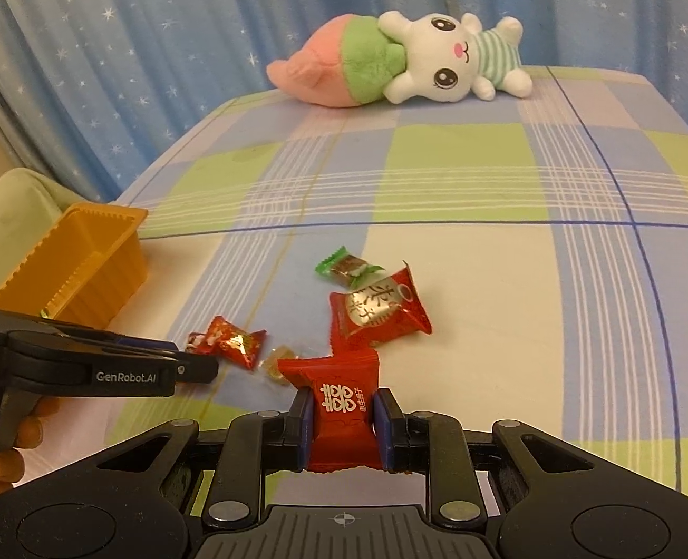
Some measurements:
<question>Which of these is closer to the viewer: point (271, 352) or the red candy packet at (339, 402)?</question>
<answer>red candy packet at (339, 402)</answer>
<question>What's the distance from my viewpoint to point (69, 241)? Measure in cm.</question>
<answer>42.1</answer>
<question>How far does the red candy packet at (339, 402) sit from point (103, 286)? Measure in cm.</question>
<answer>28.7</answer>
<question>How much distance separates the camera from point (395, 345)? Measure in cm.</question>
<answer>24.0</answer>
